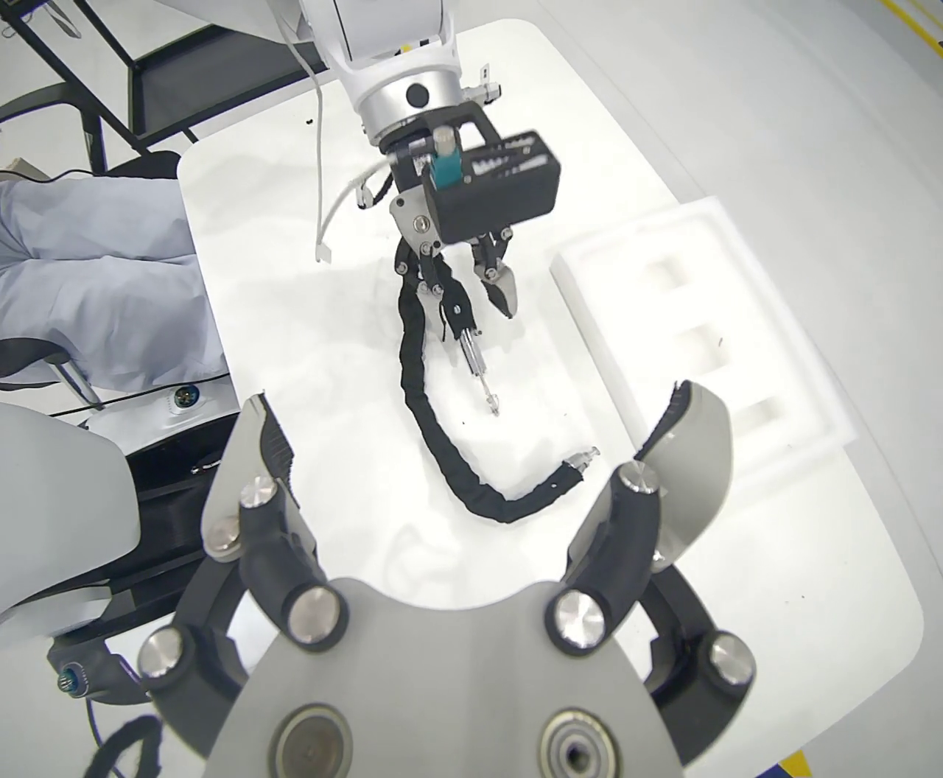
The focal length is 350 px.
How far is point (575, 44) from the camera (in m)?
1.273
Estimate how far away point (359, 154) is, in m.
0.489
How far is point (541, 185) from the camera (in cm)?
18.4
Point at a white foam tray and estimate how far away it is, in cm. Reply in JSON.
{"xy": [669, 298], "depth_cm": 38.8}
